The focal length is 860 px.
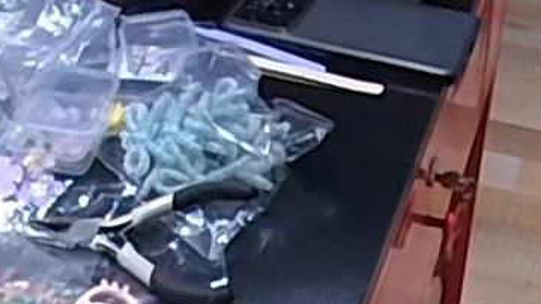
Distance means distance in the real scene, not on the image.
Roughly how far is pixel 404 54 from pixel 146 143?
0.564 ft

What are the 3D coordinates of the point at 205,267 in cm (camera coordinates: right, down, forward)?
(-3.2, 5.6, 42.4)

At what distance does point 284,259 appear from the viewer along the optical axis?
434 millimetres

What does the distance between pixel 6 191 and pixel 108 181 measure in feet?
0.176

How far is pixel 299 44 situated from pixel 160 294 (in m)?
0.212

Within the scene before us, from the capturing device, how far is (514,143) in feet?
5.060

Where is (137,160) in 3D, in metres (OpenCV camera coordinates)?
(-0.069, 0.004, 0.457)

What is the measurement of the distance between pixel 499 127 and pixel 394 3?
1048 mm

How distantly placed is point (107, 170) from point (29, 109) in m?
0.081

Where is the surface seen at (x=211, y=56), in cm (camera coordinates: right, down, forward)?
(-3.6, -5.9, 53.8)

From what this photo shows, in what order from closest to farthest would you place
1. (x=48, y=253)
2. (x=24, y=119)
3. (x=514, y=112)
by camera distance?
(x=48, y=253)
(x=24, y=119)
(x=514, y=112)

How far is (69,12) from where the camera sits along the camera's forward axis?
1.796 ft

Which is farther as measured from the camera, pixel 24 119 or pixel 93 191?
pixel 24 119

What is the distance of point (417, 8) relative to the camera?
564 millimetres

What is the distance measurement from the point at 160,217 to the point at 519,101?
4.886ft

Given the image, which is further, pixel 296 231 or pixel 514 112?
pixel 514 112

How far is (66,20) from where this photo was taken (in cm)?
54.6

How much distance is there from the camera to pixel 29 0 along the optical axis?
0.546m

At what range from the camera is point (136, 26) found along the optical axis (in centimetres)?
57.3

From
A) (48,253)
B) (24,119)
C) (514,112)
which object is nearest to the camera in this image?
(48,253)

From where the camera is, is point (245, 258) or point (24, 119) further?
point (24, 119)

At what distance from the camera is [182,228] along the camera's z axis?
0.435 meters

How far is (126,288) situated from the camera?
0.404m
